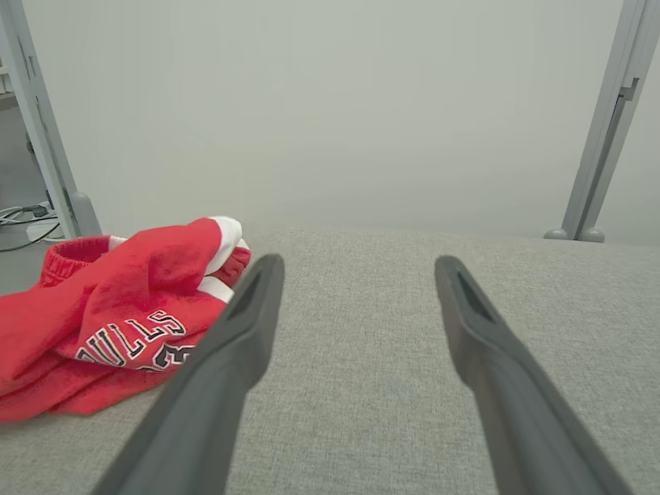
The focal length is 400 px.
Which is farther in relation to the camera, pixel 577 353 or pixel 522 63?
pixel 522 63

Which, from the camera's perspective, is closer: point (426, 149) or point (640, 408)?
point (640, 408)

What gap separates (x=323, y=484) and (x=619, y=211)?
2.345 feet

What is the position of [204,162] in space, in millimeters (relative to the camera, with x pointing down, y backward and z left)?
(-161, -775, 236)

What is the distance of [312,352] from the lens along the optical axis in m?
0.270

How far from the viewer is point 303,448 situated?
0.210 meters

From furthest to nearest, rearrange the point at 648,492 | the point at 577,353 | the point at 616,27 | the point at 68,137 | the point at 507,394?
the point at 68,137 > the point at 616,27 > the point at 577,353 > the point at 648,492 > the point at 507,394

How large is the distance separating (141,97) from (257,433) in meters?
0.704

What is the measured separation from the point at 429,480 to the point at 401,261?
210mm

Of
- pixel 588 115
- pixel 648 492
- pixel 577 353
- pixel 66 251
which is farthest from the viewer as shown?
pixel 588 115

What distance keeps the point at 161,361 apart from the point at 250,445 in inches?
2.76

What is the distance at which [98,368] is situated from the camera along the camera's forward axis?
0.244 meters

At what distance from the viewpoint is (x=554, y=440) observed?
0.056 metres

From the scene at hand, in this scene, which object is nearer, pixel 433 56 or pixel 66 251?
pixel 66 251

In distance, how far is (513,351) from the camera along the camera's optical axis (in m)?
0.071

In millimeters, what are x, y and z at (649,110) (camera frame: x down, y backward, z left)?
(-218, -563, -507)

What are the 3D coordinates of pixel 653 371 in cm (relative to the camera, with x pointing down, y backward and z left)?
(8.1, -23.1, -20.9)

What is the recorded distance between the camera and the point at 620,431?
0.199 m

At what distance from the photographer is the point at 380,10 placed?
0.579 meters

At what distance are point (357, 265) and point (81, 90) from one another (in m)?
0.694

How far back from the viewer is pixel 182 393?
0.228 ft

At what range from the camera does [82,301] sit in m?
0.237

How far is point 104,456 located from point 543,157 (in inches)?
26.76
